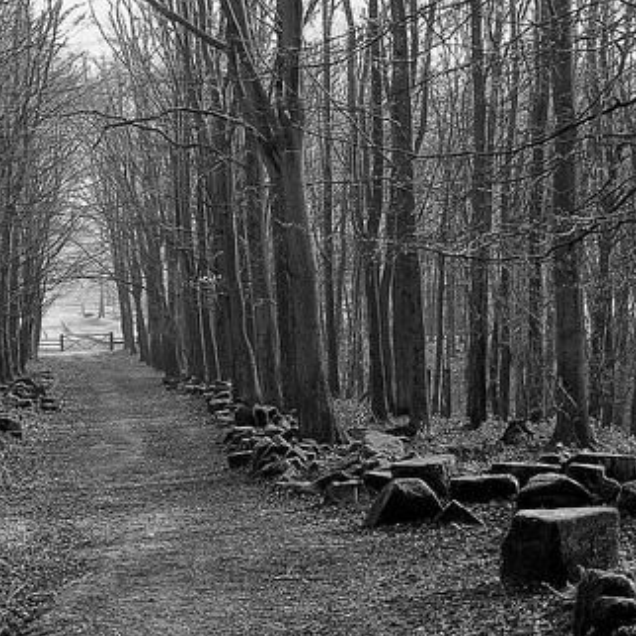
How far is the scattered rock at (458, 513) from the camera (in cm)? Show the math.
Opposite edges: (438, 519), (483, 523)
Real size ≈ 36.6 cm
Apparent size = √((483 − 438)² + (523 − 519)²) = 45 px
Focal length ≈ 1240 px
Depth = focal length × real size / apparent size = 1240 × 36.6 / 45 = 1008.5 cm
